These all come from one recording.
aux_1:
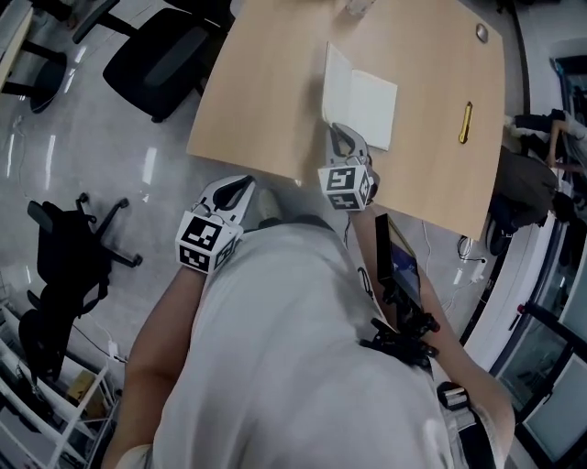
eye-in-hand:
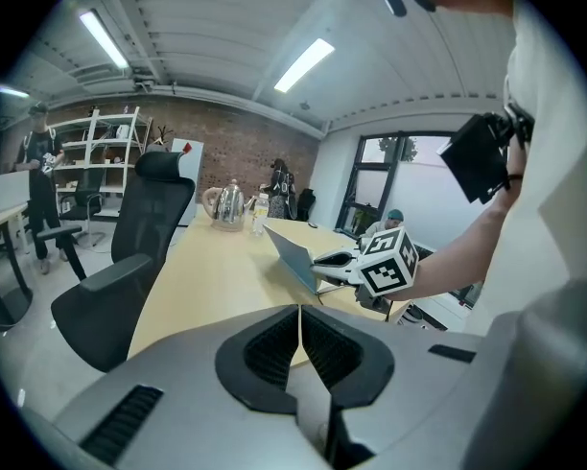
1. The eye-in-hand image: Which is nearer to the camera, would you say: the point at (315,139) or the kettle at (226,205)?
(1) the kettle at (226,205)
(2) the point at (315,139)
(1) the kettle at (226,205)
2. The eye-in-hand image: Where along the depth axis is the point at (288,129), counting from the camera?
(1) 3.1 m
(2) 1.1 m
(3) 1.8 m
(1) 3.1 m
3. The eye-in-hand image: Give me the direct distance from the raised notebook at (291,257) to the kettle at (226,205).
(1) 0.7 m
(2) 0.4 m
(2) 0.4 m
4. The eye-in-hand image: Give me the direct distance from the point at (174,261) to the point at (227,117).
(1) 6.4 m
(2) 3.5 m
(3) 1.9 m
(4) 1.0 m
(2) 3.5 m
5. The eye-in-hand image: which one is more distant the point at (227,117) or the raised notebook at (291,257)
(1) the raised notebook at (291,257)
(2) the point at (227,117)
(2) the point at (227,117)
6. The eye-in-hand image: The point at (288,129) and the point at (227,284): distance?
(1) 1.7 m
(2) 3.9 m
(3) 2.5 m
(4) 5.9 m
(2) 3.9 m
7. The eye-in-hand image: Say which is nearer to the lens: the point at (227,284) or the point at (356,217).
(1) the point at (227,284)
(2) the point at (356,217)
(1) the point at (227,284)
